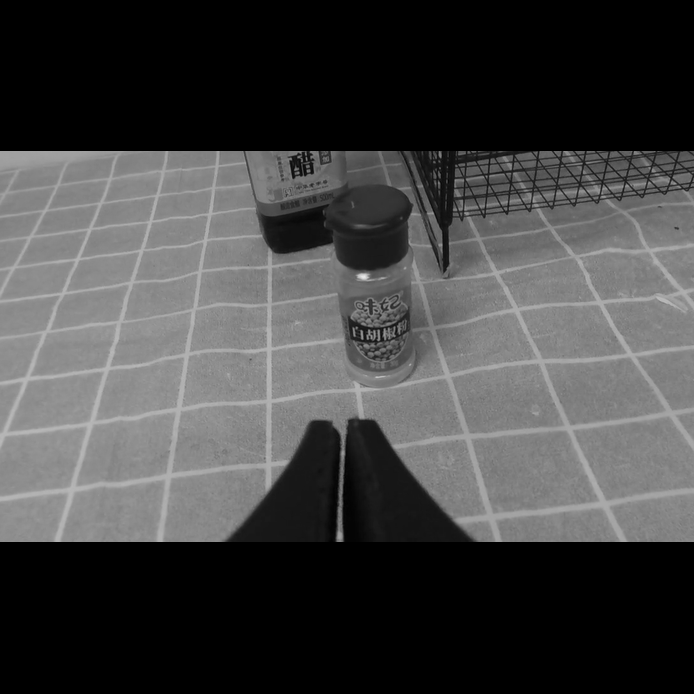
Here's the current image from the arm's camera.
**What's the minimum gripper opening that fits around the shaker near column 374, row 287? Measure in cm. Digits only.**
3.4

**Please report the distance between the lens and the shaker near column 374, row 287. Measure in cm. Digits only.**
25.8

